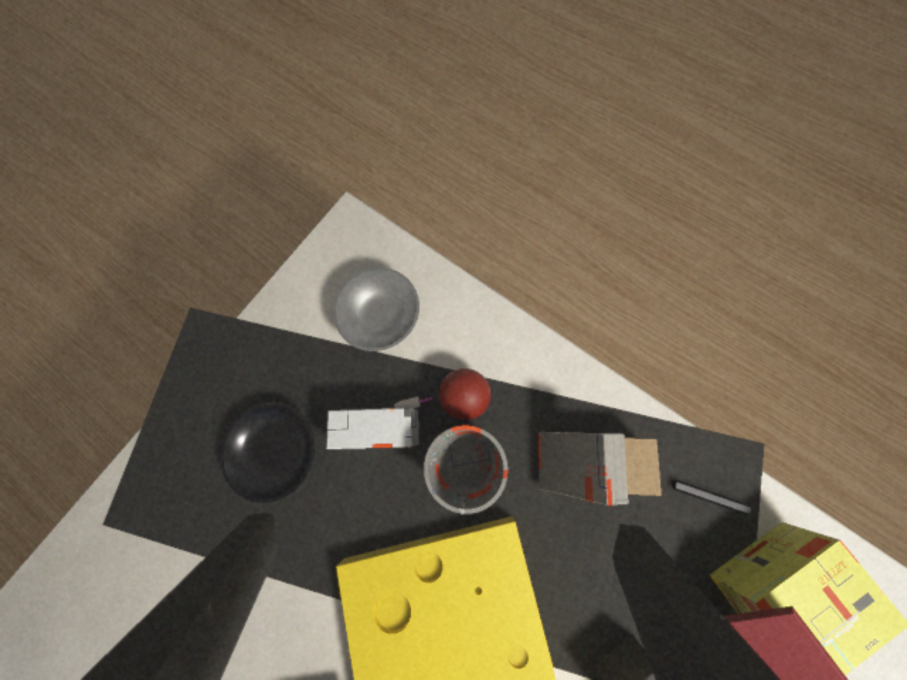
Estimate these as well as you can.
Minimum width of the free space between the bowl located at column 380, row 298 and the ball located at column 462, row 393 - 5.3 cm
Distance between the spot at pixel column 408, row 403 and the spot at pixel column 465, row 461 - 7.7 cm
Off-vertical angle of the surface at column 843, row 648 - 90°
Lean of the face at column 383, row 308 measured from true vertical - 90°
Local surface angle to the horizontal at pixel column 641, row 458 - 0°
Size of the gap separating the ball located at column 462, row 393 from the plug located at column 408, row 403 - 1.3 cm
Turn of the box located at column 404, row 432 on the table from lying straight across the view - 2°
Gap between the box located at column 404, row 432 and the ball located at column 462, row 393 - 2.5 cm
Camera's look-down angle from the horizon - 77°
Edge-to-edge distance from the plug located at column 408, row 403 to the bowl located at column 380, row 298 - 5.3 cm
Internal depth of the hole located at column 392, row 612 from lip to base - 0.7 cm
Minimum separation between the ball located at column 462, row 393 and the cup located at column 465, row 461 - 0.8 cm
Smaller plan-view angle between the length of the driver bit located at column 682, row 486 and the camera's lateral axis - 19°
